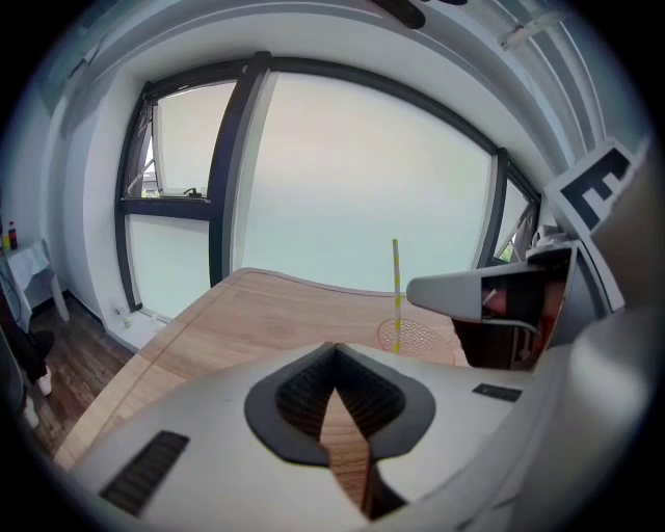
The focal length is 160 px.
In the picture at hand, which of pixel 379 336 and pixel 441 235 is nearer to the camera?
pixel 379 336

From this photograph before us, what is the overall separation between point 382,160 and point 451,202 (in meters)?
0.500

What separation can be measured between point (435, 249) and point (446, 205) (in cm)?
28.0

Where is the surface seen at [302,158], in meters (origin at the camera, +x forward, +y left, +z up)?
(0.664, 0.137, 0.509)

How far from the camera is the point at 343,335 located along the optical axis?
254mm

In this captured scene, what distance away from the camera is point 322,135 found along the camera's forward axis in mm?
638

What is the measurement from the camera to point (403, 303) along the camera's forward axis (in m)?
0.414

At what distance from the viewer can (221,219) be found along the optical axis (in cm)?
60.7

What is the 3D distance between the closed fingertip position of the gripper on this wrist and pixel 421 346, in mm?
245

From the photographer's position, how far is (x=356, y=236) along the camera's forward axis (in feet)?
2.606

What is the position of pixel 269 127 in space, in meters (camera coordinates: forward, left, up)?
(0.600, 0.306, 0.679)

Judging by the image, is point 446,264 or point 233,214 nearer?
point 233,214

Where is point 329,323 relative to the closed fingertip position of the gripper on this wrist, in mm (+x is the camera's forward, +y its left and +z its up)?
(170, 11, -57)

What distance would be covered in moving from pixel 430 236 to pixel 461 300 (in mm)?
930

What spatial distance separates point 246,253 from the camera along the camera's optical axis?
2.515ft

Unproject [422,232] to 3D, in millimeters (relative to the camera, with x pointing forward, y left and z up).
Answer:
(819, -522, 184)

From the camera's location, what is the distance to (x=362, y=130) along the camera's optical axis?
64.2cm

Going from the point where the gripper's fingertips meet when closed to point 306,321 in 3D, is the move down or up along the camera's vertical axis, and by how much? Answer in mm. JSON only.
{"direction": "down", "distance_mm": 51}

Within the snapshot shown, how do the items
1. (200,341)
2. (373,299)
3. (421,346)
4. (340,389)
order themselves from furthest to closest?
(373,299)
(421,346)
(200,341)
(340,389)

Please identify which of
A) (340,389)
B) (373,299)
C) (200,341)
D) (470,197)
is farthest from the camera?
(470,197)

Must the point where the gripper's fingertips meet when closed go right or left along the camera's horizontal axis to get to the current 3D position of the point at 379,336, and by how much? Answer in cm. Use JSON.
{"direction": "right", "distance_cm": 8.1}

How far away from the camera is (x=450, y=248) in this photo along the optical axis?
86.8 cm

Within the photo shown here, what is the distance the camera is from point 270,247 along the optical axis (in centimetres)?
77.1

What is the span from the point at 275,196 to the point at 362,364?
78.9cm

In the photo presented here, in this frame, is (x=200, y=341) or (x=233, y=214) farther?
(x=233, y=214)

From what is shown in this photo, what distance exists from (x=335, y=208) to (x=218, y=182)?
555mm

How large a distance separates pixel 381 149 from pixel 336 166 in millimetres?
263
